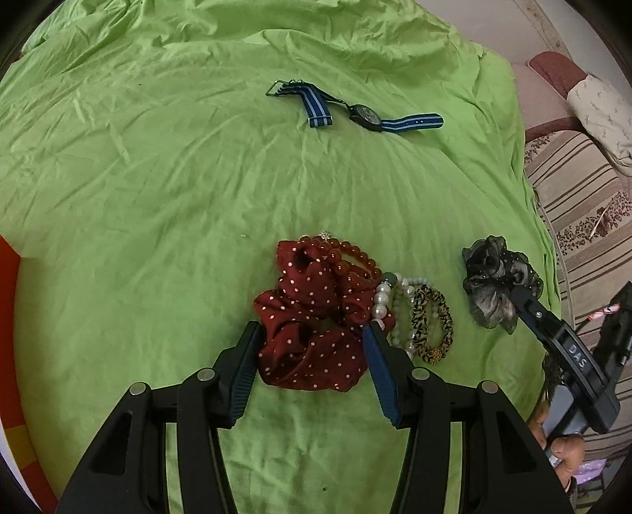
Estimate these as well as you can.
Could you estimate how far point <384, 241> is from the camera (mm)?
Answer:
Somewhere near 187 millimeters.
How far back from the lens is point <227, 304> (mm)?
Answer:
Its depth is about 121 millimeters.
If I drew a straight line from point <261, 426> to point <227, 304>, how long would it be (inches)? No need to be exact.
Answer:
Roughly 3 inches in a straight line.
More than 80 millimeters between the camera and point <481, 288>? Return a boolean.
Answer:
true
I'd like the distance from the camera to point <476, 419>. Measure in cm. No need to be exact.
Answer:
Point <476, 419> sits about 5 centimeters away.
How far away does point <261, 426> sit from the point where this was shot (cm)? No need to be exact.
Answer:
11 centimeters, roughly.
